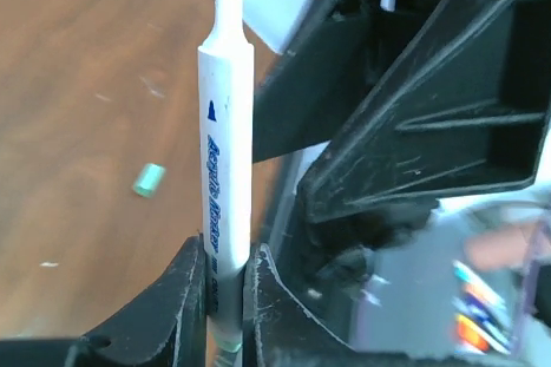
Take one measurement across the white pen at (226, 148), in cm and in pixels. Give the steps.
Actual span ≈ 1.2 cm
Edges: (201, 148), (251, 148)
Span in the image = 251 - 201 = 50 px
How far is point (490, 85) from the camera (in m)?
0.146
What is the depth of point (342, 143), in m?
0.131
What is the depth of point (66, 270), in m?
0.338
